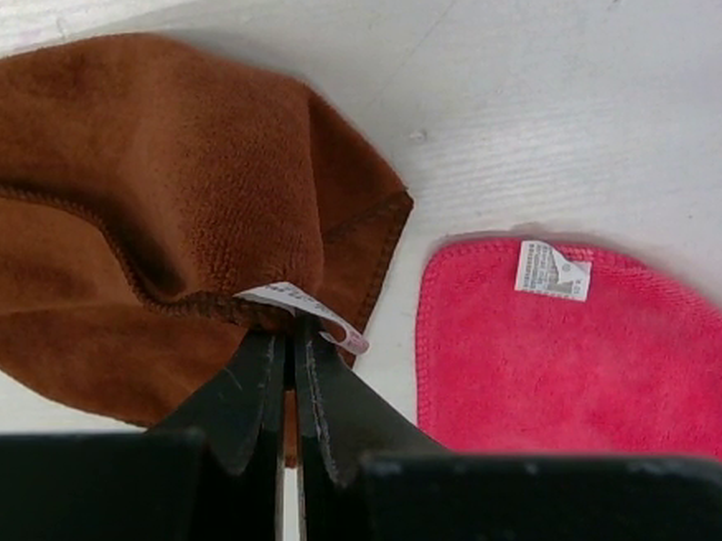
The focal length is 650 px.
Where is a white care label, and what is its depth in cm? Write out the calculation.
Pixel: (544, 271)
Edge pixels: (518, 264), (589, 276)
Apparent span = sqrt((589 - 518)^2 + (276 - 264)^2) = 72 px
Actual span: about 2.4 cm
Distance from the camera = focal length * actual span / apparent span = 650 * 2.4 / 72 = 21.7 cm
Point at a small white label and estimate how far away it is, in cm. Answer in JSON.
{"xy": [281, 294], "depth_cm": 14.0}
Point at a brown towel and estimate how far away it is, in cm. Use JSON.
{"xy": [70, 205], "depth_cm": 23.5}
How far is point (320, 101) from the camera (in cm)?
22.4
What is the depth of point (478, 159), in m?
0.232
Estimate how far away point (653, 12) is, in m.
0.208
